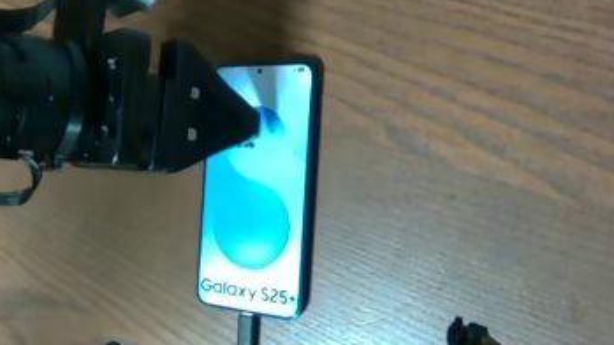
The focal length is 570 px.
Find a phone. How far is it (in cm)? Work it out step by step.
Location: (261, 175)
Opposite edges: (251, 312), (267, 66)
Span in pixels = √((267 - 251)² + (312 - 66)²) = 247 px
Actual span ≈ 15.4 cm
Distance from the camera = focal length × actual span / span in pixels = 570 × 15.4 / 247 = 35.5 cm
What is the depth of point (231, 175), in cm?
36.8
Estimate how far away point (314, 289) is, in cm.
35.0
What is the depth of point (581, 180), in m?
0.291
